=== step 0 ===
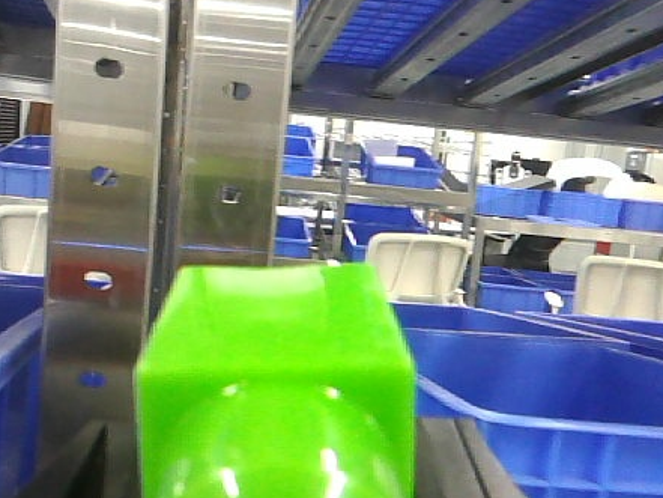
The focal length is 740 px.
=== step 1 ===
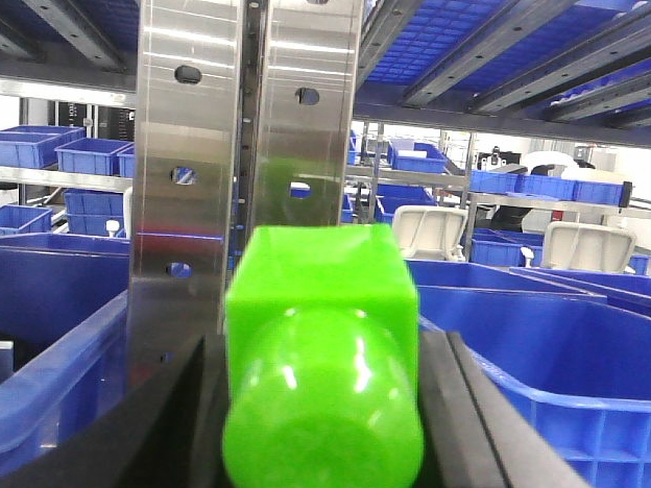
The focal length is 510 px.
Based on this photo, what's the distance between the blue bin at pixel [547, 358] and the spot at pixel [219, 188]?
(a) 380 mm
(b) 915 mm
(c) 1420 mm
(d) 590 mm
d
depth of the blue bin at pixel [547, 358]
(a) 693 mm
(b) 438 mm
a
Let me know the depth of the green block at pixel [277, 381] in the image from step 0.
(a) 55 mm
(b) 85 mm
b
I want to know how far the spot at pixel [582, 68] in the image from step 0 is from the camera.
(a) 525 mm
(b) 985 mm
b
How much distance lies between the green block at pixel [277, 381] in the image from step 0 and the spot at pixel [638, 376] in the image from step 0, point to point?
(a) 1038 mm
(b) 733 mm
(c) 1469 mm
b
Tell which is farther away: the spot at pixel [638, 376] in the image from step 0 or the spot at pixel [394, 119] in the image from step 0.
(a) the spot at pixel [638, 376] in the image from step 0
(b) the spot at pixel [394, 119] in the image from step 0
b
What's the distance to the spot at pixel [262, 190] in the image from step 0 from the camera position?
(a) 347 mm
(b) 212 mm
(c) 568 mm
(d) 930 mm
a
